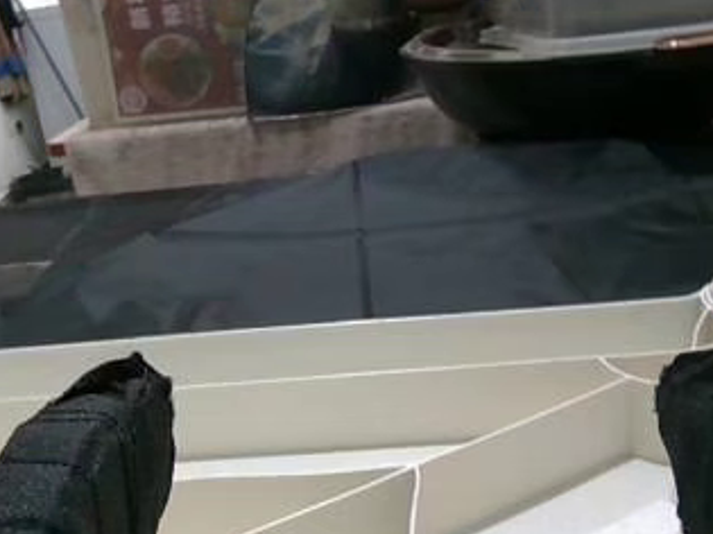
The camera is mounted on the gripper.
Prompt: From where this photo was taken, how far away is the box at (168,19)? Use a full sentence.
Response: The z-distance from the camera to the box at (168,19) is 115.8 cm.

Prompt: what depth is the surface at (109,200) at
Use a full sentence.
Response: Judging by eye, the surface at (109,200) is 84.7 cm from the camera.

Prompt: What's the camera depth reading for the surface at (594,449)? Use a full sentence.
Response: The camera is separated from the surface at (594,449) by 34.7 cm.

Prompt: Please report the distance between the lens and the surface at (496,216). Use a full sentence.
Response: The camera sees the surface at (496,216) at a depth of 68.3 cm.

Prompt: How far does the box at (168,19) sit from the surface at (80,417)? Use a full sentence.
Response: The distance of the surface at (80,417) from the box at (168,19) is about 113.7 cm.

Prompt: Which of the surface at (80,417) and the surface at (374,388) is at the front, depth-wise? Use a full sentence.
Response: The nearer to the camera, of the surface at (80,417) and the surface at (374,388), is the surface at (80,417).

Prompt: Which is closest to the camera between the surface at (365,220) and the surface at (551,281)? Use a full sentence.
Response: Of the surface at (551,281) and the surface at (365,220), the one nearer the lens is the surface at (551,281).

